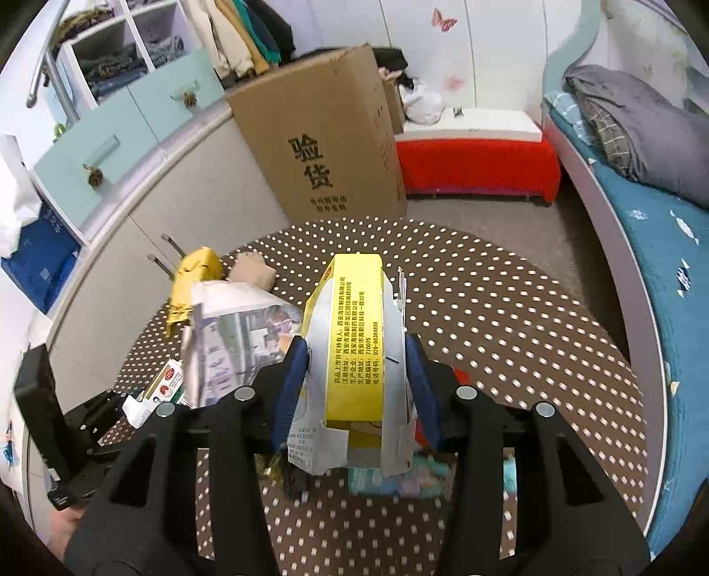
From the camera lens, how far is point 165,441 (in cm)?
4.8

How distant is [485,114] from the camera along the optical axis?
1.078 m

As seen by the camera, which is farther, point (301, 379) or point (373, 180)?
point (373, 180)

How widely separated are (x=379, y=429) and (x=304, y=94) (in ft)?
2.760

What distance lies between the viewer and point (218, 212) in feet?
2.630

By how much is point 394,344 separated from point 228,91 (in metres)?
1.166

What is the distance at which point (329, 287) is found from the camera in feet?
0.373

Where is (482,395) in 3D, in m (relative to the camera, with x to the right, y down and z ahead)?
(0.040, 0.039, 0.074)

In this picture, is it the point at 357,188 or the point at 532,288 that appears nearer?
the point at 532,288

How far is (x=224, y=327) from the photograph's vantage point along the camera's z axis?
0.192 m

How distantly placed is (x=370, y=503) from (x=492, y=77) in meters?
1.568

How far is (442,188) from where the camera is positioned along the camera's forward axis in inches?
48.56

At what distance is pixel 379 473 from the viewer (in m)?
0.131

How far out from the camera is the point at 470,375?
0.548 feet

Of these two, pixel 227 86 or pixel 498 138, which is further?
pixel 498 138

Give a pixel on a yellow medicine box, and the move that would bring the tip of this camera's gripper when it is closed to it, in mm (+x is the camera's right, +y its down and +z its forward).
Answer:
(355, 337), offset (-1, -13, -29)

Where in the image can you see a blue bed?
[656,275]

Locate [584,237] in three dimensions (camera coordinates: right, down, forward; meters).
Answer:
(1.084, -0.167, 0.952)

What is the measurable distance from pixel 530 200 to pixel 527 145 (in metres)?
0.353
